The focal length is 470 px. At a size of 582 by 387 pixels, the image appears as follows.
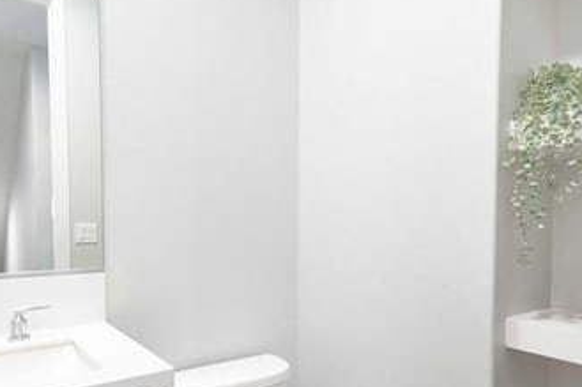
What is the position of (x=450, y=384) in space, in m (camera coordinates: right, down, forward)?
(0.44, 0.53, 1.25)

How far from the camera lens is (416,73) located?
139cm

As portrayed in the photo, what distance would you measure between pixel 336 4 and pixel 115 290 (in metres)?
1.19

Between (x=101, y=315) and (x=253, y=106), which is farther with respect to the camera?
(x=253, y=106)

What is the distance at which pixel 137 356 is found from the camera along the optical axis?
1.08 metres

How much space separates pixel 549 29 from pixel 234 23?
3.23 feet

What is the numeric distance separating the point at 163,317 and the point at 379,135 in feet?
2.93

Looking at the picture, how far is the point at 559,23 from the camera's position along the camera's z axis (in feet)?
4.53

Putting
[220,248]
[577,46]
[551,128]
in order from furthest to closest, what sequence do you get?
1. [220,248]
2. [577,46]
3. [551,128]

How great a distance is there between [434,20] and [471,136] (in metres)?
0.36

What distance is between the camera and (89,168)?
1.42m

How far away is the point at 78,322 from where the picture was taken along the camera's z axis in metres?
1.37

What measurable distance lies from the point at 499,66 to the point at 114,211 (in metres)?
1.13

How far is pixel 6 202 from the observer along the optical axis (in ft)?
4.44

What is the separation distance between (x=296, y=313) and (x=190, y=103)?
0.85 metres

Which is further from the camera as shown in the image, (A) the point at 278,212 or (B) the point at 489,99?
(A) the point at 278,212

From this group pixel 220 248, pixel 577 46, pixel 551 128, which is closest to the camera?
pixel 551 128

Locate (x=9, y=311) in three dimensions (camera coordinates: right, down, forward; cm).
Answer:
(-75, 32, 129)

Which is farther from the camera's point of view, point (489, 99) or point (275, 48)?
point (275, 48)

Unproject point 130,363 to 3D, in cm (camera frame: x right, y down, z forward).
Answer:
(-35, 38, 103)

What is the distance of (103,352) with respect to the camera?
1.13 m

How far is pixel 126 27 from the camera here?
149cm

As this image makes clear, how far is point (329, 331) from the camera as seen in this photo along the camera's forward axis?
166 cm
